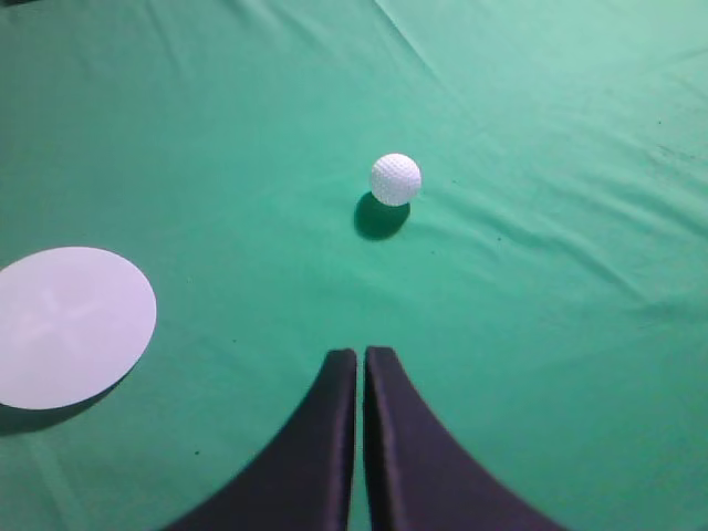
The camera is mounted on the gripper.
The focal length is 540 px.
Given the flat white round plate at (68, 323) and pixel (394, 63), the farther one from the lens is pixel (394, 63).
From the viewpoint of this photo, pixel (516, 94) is 51 centimetres away.
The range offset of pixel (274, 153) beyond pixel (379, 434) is 38 centimetres.
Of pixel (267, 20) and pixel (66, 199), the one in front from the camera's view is pixel (66, 199).
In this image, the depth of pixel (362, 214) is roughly 43 centimetres.
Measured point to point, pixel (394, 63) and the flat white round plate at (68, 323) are 37 centimetres apart.
